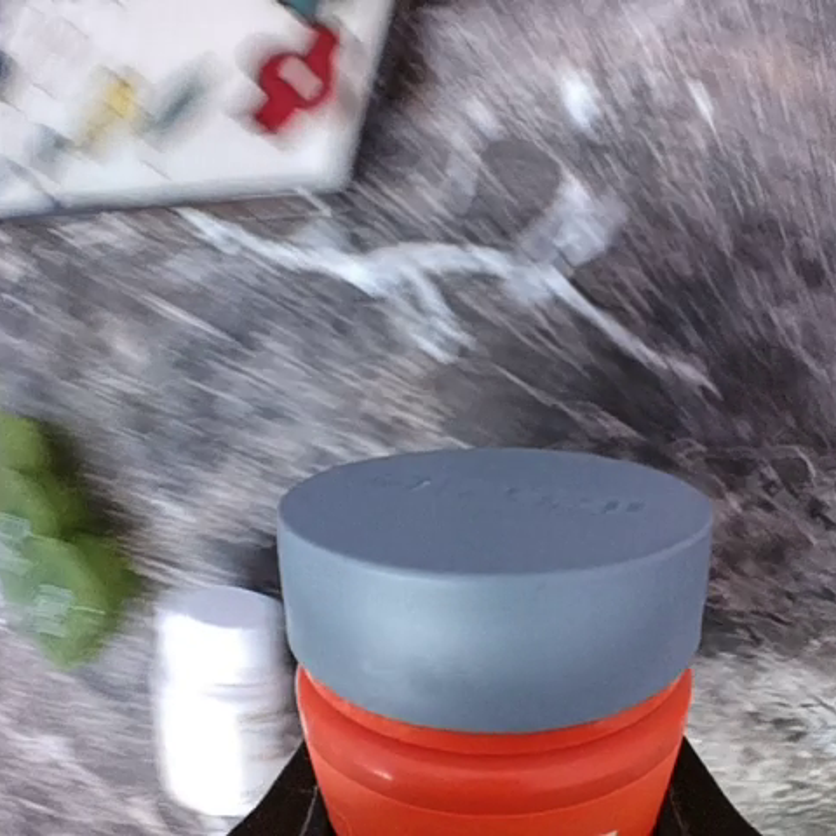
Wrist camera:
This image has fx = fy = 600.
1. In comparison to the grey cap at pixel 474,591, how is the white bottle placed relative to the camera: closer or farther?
farther
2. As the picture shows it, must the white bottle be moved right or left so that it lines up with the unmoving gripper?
right
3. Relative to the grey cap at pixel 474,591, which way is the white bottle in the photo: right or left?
left
